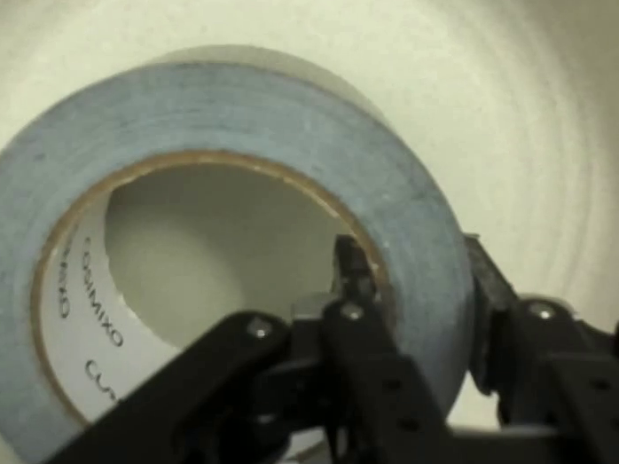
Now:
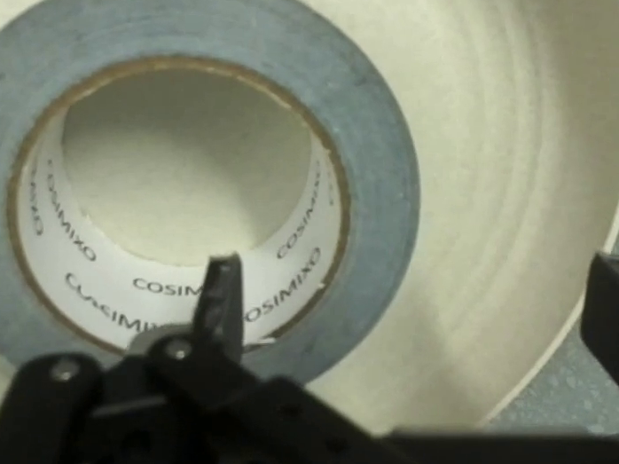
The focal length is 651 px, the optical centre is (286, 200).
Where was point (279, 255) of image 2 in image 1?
hidden
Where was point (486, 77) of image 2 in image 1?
[537, 144]
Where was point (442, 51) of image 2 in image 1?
[494, 120]
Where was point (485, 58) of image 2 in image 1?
[537, 127]
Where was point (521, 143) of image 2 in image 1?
[572, 206]
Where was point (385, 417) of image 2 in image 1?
out of view
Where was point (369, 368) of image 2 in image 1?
hidden
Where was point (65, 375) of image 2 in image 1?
on the gripper
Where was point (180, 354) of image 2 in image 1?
on the gripper
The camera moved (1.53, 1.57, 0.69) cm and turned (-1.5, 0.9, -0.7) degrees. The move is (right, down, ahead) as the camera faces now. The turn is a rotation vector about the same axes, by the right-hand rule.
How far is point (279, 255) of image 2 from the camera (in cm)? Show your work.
Match in image 1: hidden, so can't triangulate
Depth ≈ 20.4 cm
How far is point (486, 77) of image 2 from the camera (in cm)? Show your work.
Match in image 1: (537, 144)
Lens distortion: small
With the camera's turn undone = (537, 144) rotated by (1.5, -0.9, 0.7) degrees = (527, 130)
Shift in y = 130 − 77 = 53 px
Pixels from centre = 130 − 200 = -70 px
Depth = (focal length × move down − pixels from centre × move ahead) ÷ shift = (651 × 1.57 − (-70) × 0.69) ÷ 53 = (1022.07 − (-48.3)) ÷ 53 = 1070.37 ÷ 53 = 20.2 cm
